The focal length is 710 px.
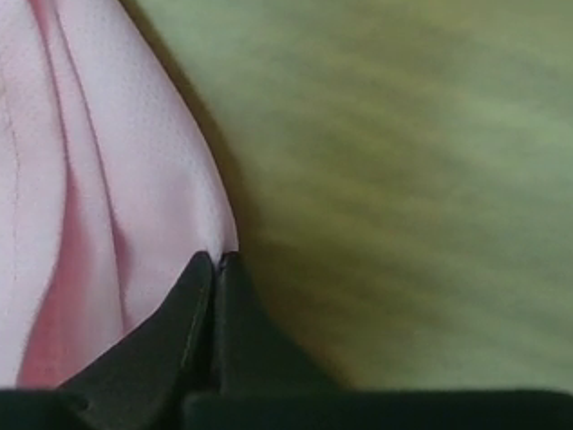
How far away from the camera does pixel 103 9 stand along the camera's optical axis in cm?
14.0

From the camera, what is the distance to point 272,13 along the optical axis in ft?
0.467

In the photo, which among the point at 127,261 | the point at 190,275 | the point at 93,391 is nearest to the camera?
the point at 93,391

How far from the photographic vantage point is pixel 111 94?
142 millimetres

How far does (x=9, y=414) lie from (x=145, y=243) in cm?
11.8

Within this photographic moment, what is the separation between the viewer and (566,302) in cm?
14.9

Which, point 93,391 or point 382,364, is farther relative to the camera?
point 382,364

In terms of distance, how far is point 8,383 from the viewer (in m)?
0.152

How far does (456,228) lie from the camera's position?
148mm

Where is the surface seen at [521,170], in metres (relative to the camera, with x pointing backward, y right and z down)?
(-0.144, 0.047, -0.009)

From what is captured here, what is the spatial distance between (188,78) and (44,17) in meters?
0.032

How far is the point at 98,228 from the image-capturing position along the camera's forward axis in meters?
0.149

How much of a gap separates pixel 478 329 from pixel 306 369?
76 millimetres

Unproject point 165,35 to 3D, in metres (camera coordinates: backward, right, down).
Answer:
(-0.146, -0.026, -0.038)

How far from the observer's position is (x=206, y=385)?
3.54 inches

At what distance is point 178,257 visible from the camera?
15.0cm

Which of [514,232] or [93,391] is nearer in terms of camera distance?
[93,391]

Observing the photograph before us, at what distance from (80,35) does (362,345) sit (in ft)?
0.292

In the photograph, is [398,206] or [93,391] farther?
[398,206]

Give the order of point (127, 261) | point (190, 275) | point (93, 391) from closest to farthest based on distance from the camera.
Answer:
point (93, 391), point (190, 275), point (127, 261)

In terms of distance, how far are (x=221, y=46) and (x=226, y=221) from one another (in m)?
0.036

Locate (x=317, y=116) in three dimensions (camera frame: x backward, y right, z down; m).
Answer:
(-0.146, 0.006, -0.020)
